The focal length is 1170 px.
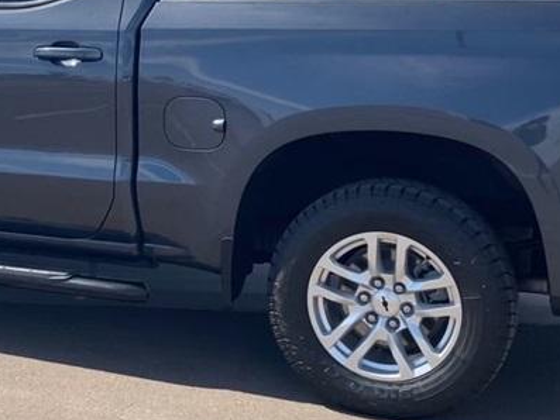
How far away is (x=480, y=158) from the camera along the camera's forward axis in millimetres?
4260

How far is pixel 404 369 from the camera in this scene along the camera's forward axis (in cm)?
428

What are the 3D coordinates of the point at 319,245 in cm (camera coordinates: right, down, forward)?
(14, 13, 424)

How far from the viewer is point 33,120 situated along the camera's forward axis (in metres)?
4.45

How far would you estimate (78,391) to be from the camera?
445 cm

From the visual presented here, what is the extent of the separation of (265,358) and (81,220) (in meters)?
1.03

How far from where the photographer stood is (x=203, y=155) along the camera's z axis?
430cm

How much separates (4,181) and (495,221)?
1905mm

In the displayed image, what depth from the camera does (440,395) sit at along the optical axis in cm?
423

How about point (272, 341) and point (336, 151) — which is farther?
point (272, 341)

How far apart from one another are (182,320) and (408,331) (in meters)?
1.51

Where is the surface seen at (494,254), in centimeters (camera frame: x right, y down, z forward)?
(72, 15, 413)

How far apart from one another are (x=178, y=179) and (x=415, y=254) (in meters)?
0.90

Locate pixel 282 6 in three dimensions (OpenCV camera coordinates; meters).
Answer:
(0.01, -0.74, 4.21)

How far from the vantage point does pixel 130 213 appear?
4448mm

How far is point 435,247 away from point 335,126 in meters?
0.54

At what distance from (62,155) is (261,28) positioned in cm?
92

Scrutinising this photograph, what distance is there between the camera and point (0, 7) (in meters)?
4.51

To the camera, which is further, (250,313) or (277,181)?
(250,313)

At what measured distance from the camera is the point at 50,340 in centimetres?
502

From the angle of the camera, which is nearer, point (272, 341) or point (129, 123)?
point (129, 123)
